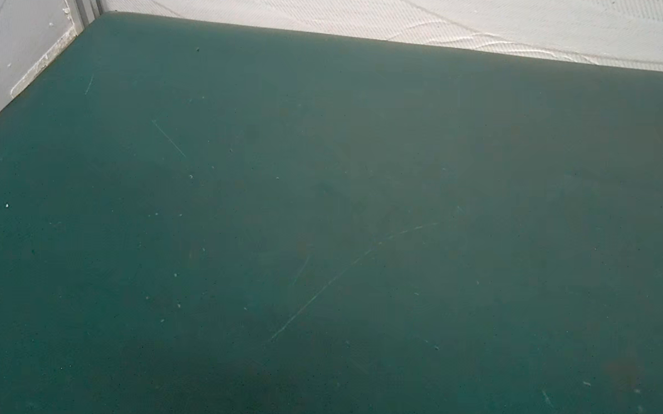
Can you tell how far pixel column 541, row 149 is from the camera? Give it in centimetres. Use a full sentence. Answer: From the look of it, pixel column 541, row 149 is 29cm from the camera.
is pixel column 118, row 94 nearer to camera compared to pixel column 558, row 295
(Y/N) Answer: N.
What is the distance between the camera and pixel column 593, row 23? Give it in centimetres. Use a full sentence. Answer: The camera sees pixel column 593, row 23 at a depth of 37cm.
For my depth test, please say which of pixel column 638, row 181 and pixel column 263, row 56 is the farther object. Use a full sentence. Answer: Comparing how far pixel column 638, row 181 and pixel column 263, row 56 are from the camera, the farther is pixel column 263, row 56.
What's the distance between pixel column 558, row 295 and pixel column 263, row 56? Give it in centimetres. Use a full sentence. Answer: The Euclidean distance from pixel column 558, row 295 to pixel column 263, row 56 measures 27cm.
what is distance of pixel column 603, row 345 to the camera
Give it in centimetres. Use a full sentence. Answer: The estimated depth of pixel column 603, row 345 from the camera is 20cm.
Quick check: how far is pixel column 603, row 345 from pixel column 593, row 23? Give it in centimetres. Use a full sentence. Answer: Pixel column 603, row 345 and pixel column 593, row 23 sit about 28cm from each other.
